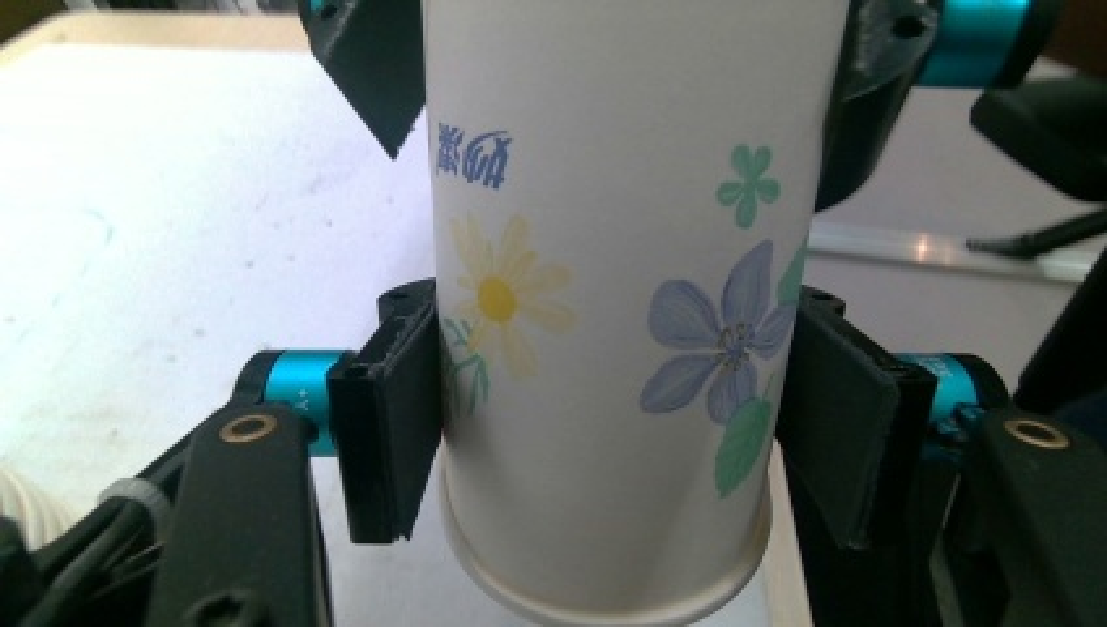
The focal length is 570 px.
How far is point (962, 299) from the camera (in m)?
0.998
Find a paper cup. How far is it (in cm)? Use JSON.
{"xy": [627, 111], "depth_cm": 6.0}
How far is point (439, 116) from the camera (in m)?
0.071
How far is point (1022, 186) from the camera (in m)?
1.208
